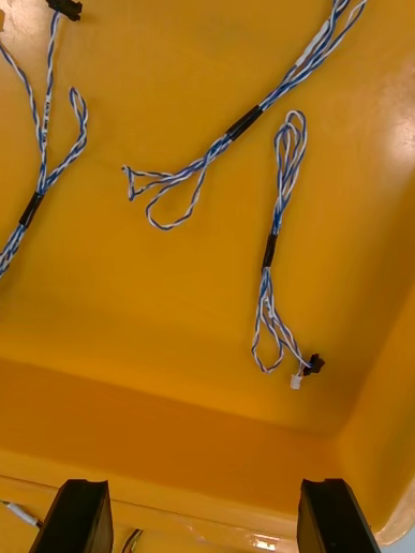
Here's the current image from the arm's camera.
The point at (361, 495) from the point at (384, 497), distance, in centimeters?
1.7 cm
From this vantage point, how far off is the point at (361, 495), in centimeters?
23.2 cm
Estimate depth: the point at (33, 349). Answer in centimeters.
25.0 cm
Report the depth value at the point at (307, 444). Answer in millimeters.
264 mm
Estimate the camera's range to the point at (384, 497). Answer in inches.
8.6 in
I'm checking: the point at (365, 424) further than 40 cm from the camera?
no
